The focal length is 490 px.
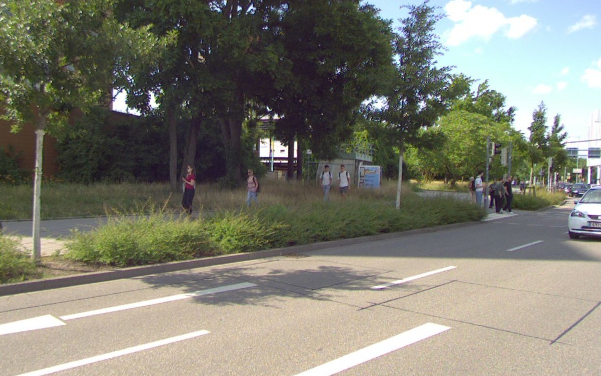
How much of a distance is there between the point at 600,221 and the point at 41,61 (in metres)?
14.1

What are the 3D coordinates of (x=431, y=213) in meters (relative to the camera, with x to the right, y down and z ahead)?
(4.13, 0.78, 16.39)

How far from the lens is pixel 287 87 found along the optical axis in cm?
1926

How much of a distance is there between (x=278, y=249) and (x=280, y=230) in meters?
0.57

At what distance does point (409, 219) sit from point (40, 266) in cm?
1098

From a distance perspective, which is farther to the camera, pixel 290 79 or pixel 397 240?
pixel 290 79

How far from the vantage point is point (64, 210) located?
1391 cm

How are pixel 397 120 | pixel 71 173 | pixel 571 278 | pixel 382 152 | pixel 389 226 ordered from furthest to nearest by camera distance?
pixel 382 152 > pixel 71 173 > pixel 397 120 > pixel 389 226 > pixel 571 278

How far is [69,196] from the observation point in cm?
1669

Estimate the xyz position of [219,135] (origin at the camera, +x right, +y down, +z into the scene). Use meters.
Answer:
(-5.23, -3.21, 31.12)

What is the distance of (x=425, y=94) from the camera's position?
55.0ft

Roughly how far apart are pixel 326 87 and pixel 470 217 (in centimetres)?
788

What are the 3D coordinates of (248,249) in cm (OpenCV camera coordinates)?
(-107, 118, 983)

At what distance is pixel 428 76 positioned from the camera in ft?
50.1

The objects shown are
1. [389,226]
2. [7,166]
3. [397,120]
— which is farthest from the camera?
[7,166]

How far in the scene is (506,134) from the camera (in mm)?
50304

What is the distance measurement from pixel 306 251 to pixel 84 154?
62.0 ft

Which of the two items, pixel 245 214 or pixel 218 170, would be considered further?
pixel 218 170

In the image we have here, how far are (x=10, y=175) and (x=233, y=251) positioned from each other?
55.3 feet

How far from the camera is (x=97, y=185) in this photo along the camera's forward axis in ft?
69.7

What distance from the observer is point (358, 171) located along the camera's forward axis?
31336mm

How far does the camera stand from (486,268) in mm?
9104
